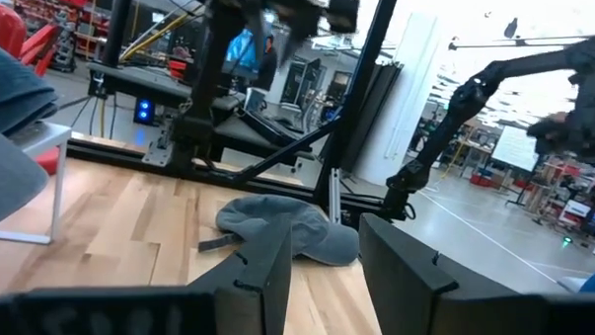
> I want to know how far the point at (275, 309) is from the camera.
3.0 inches
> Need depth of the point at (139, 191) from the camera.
19.9 inches
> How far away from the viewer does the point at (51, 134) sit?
12.1 inches
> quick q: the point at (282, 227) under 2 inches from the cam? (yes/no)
no
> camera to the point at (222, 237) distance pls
18.0 inches
